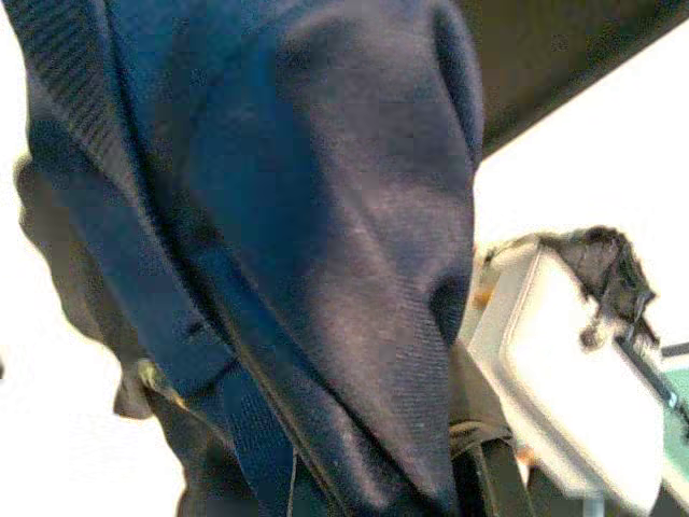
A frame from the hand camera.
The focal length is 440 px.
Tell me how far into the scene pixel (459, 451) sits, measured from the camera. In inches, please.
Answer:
2.6 inches
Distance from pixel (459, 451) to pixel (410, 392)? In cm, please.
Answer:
1.4 centimeters
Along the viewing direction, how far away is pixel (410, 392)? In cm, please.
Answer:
6.0 centimeters
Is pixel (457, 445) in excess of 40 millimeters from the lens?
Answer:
yes
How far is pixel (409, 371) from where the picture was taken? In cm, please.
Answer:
6.0 centimeters
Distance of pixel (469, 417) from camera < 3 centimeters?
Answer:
no
